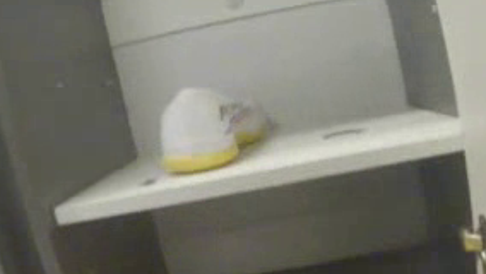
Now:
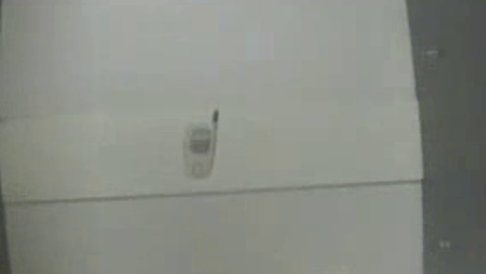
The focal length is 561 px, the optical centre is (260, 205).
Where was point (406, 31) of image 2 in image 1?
out of view
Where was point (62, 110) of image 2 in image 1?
out of view
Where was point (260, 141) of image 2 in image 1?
out of view
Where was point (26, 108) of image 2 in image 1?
out of view
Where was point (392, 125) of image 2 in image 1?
out of view
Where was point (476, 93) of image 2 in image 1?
out of view
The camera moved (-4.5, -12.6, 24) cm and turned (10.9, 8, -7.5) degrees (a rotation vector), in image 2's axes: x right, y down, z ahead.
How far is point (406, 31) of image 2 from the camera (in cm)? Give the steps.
In image 1: out of view, so can't triangulate
Estimated depth ≈ 43.6 cm
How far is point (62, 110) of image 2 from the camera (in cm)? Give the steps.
In image 1: out of view, so can't triangulate
Estimated depth ≈ 41.5 cm
